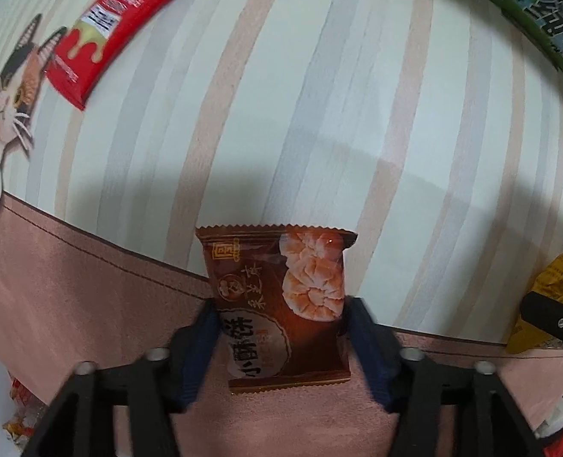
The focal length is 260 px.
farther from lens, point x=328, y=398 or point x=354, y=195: point x=328, y=398
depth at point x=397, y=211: 11.8 cm
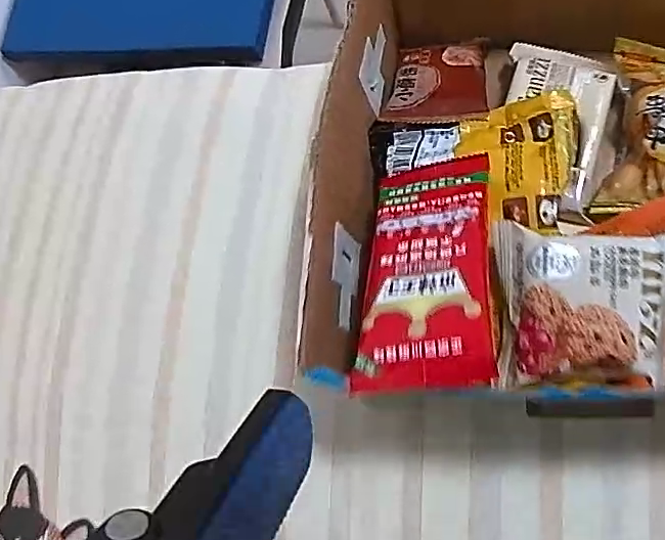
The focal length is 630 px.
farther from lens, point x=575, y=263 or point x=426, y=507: point x=426, y=507
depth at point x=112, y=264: 40.3 cm
